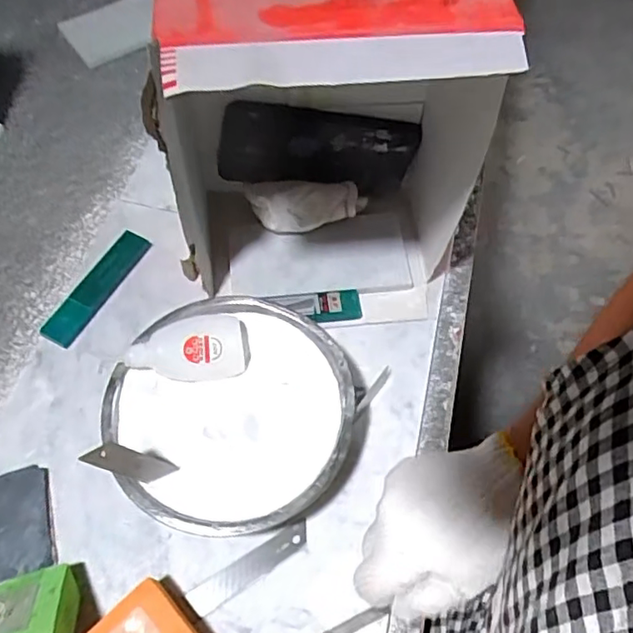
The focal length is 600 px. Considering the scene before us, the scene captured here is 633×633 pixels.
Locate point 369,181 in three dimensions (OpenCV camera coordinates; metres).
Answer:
(0.047, -0.119, 0.528)

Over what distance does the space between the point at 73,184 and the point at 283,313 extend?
0.910 ft

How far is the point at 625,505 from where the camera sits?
0.627ft

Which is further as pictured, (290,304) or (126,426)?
(290,304)

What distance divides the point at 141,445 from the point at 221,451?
55mm

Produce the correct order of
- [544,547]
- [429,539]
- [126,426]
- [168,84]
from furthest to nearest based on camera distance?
1. [126,426]
2. [429,539]
3. [168,84]
4. [544,547]

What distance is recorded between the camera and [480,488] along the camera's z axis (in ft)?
1.090

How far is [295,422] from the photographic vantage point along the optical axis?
41.3 cm

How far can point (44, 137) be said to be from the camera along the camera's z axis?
611 mm

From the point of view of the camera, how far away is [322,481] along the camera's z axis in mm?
381

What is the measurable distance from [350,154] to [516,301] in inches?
41.39

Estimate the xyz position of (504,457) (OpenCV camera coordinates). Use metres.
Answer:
(0.107, 0.081, 0.342)

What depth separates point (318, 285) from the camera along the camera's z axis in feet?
1.647

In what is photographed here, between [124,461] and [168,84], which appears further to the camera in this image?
[124,461]

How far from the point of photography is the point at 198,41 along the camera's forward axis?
11.51 inches

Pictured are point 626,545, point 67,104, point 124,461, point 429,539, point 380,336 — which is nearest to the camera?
point 626,545

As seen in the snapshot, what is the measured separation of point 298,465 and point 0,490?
0.690 ft

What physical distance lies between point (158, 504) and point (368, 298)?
23.3 cm

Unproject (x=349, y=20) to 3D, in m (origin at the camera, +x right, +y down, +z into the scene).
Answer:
(0.016, -0.146, 0.295)

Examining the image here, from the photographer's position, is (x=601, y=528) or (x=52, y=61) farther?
(x=52, y=61)

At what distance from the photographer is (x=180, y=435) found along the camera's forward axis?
1.327 ft

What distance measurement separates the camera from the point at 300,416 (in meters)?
0.415

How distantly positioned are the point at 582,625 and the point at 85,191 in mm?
535
